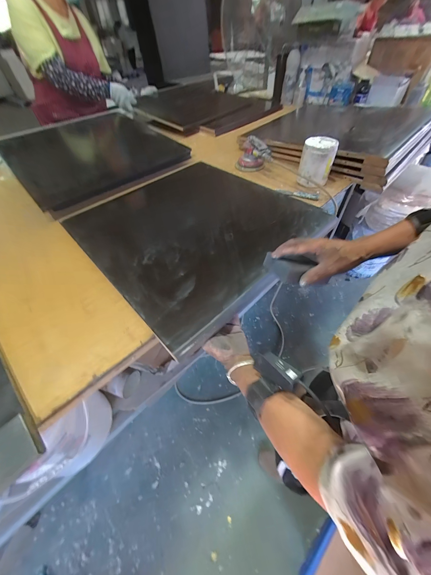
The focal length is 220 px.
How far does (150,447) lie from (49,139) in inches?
52.84

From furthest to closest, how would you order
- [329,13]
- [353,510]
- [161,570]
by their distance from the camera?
[329,13]
[161,570]
[353,510]

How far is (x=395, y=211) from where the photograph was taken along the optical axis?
3.519 feet

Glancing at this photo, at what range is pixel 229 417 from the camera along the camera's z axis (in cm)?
98.9

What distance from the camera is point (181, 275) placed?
1.611 feet

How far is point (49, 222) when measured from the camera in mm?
661

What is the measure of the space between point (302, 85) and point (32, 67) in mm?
1411

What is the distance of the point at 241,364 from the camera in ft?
1.252

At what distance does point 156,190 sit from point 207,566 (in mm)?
1286

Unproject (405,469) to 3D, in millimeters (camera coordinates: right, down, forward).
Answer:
(100, 96, 115)

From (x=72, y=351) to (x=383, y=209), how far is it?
4.613 feet

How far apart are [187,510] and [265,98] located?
2.253 meters

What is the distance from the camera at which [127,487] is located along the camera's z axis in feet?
2.827

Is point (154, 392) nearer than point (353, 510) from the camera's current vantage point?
No

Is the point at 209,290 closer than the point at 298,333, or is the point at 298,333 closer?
the point at 209,290

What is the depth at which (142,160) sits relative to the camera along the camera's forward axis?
30.57 inches

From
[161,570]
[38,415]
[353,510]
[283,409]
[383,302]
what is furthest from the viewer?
[161,570]

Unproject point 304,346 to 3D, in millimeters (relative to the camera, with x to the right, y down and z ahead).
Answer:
(480, 319, 1176)

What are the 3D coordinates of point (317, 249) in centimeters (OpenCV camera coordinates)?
(16.7, -6.2, 35.6)

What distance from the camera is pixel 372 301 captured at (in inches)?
9.09

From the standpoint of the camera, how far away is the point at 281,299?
1.322 m

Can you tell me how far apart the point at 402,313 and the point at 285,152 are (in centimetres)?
83.0

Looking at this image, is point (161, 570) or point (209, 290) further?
point (161, 570)
